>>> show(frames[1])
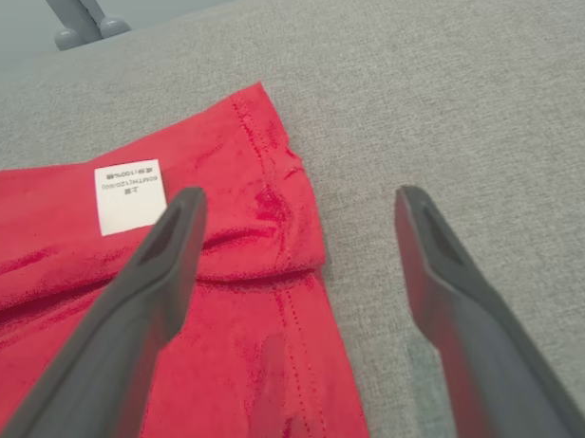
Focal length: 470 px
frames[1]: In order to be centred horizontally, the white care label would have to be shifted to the right.
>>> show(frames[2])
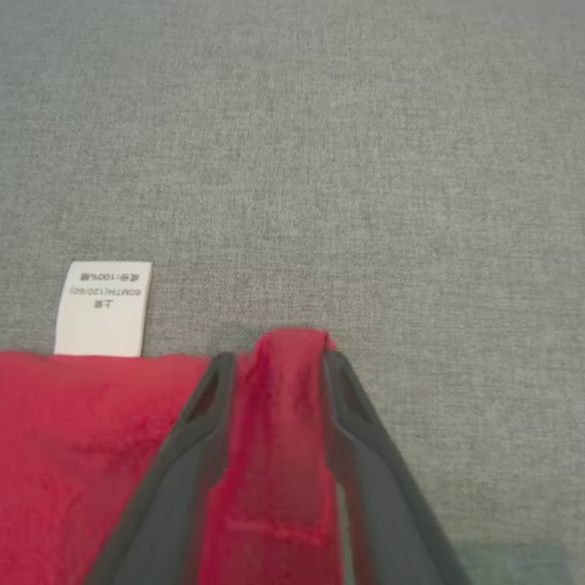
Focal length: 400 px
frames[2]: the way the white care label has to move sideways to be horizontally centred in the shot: right.
